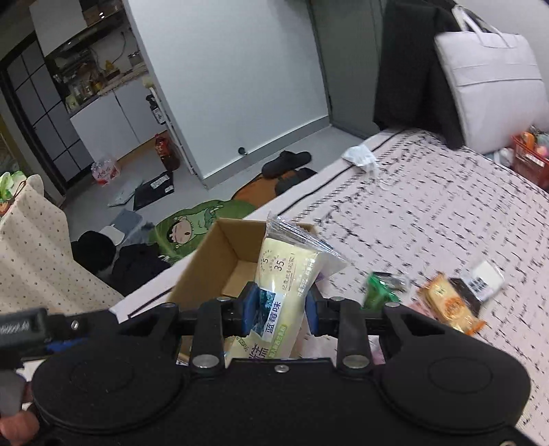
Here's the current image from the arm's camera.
[request] In this picture, how far from the camera is the spot at (355,210)?
[reply] 441 millimetres
[request] How far from the camera would you say the spot at (462,77) is?
[reply] 377 millimetres
[request] What's the camera's distance to the pale yellow bread packet?
[reply] 131 millimetres
[request] For this photo, is the spot at (194,164) or the orange biscuit packet closer to the camera?
[reply] the orange biscuit packet
